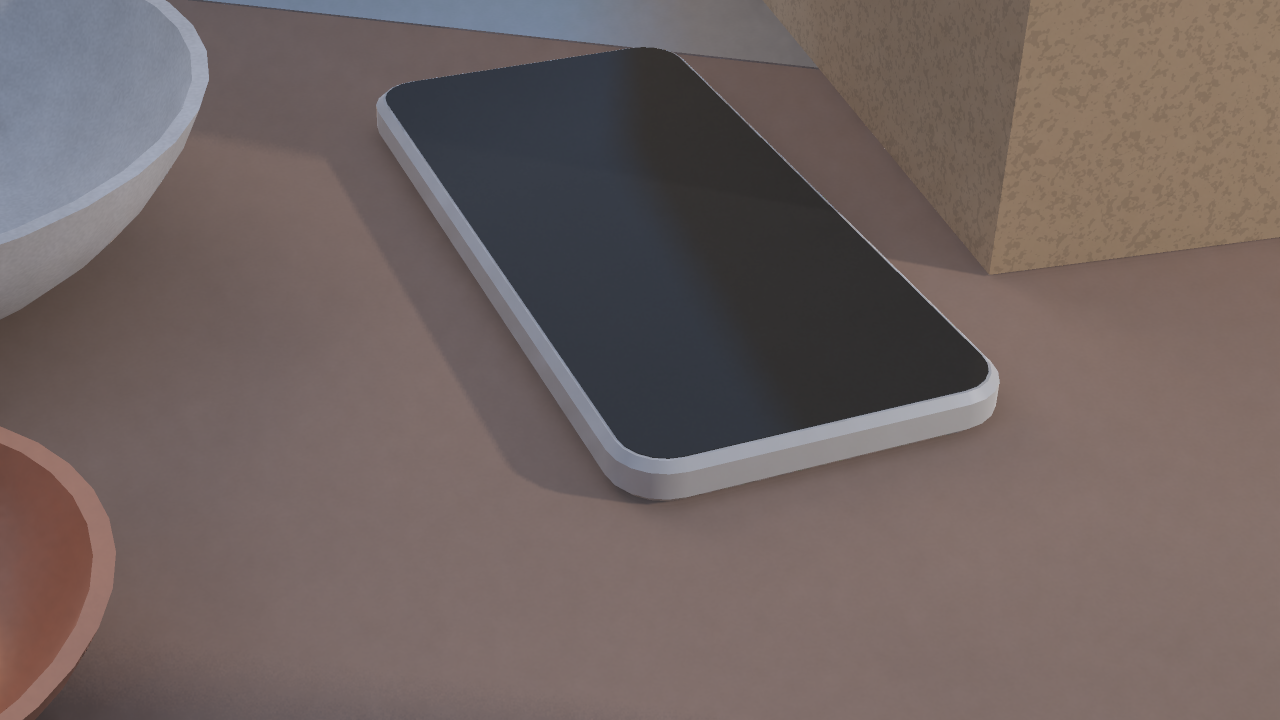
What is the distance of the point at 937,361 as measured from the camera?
0.319 m

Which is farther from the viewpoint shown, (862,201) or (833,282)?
(862,201)

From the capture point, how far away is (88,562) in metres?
0.253

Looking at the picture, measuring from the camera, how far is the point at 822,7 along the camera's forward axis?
42.6 centimetres

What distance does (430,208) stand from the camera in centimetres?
37.1

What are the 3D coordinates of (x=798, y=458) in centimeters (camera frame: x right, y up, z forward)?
(2.5, -1.6, 30.2)

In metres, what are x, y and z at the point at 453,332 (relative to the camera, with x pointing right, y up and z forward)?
(-0.034, 0.005, 0.338)

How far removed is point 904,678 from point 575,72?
0.187 m

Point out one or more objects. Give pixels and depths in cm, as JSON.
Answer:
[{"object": "phone", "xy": [678, 274], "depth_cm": 34.1}]

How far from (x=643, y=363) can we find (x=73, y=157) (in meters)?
0.129

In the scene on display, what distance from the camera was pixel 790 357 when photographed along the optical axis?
1.047 ft

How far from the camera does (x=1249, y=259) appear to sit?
367 millimetres

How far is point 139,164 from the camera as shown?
0.311 metres

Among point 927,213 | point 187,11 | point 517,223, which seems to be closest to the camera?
point 517,223

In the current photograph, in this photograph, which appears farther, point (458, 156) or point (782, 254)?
point (458, 156)

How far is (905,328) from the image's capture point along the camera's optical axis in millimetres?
327

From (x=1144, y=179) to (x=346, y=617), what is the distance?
176mm

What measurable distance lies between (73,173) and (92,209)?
0.069 metres
